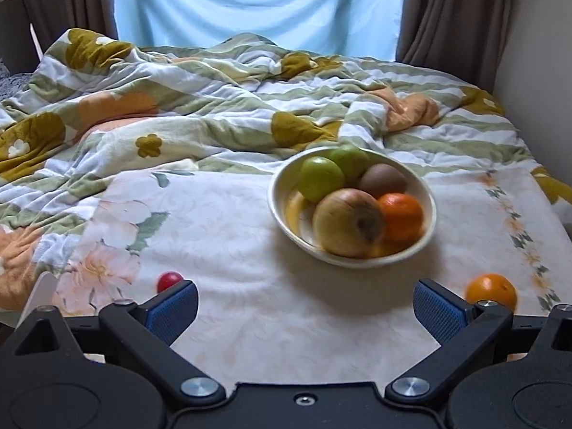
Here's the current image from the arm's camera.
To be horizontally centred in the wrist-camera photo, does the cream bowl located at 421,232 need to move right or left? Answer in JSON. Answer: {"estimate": "left"}
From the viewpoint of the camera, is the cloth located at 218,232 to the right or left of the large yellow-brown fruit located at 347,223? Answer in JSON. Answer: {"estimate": "left"}
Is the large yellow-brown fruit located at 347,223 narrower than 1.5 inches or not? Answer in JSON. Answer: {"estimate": false}
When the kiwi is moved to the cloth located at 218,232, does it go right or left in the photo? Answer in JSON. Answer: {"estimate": "left"}
